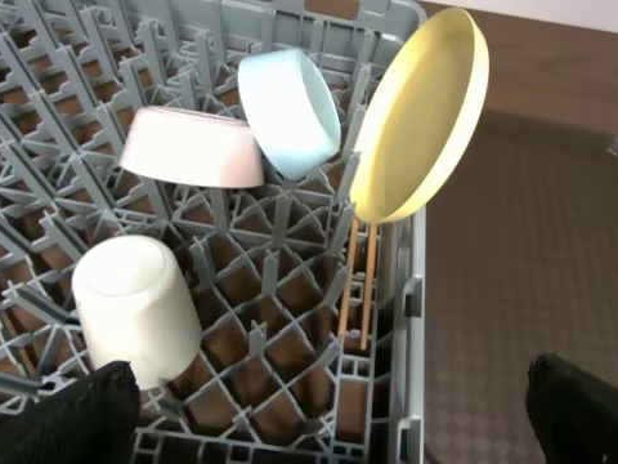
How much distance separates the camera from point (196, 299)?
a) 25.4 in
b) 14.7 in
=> b
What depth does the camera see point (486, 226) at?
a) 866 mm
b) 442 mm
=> b
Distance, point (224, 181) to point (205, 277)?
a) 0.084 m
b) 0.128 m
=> a
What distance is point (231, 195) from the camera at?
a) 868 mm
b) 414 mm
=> b
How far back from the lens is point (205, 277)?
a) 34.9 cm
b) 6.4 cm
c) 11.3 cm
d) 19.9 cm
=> a
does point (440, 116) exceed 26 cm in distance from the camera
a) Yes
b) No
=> a
